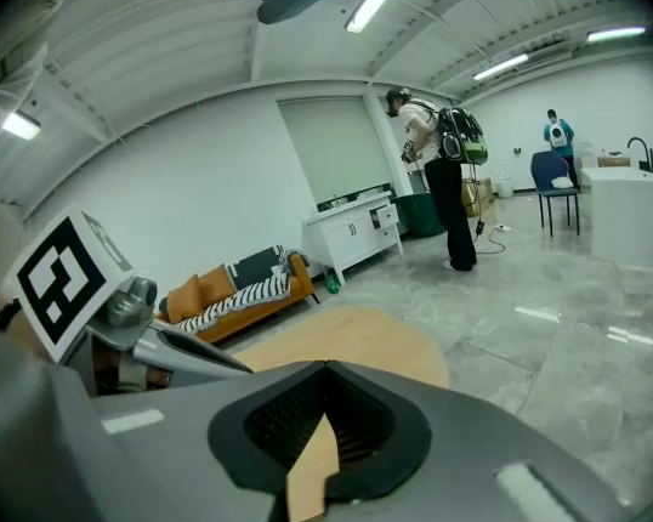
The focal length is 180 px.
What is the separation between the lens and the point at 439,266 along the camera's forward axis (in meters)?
1.462

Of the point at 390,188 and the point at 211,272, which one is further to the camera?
the point at 390,188

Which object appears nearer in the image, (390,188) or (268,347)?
(268,347)

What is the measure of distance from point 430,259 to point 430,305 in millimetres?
800

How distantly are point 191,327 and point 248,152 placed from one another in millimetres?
1875

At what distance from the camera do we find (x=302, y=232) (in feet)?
6.998

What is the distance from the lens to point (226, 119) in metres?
1.692

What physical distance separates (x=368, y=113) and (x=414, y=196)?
5.463 feet

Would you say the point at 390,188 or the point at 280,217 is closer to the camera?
the point at 280,217

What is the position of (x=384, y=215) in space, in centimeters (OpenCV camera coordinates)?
(61.7, -49.3, 189.2)

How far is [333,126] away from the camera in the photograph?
7.582ft

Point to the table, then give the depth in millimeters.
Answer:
(356, 328), 439 millimeters

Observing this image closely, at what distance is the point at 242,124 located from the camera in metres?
1.766

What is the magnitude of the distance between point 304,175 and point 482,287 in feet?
6.819

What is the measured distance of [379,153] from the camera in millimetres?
2628

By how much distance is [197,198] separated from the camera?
5.483ft

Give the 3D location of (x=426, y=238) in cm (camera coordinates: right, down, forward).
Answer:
(138.0, -32.1, 233.4)

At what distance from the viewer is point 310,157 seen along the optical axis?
2.223 m
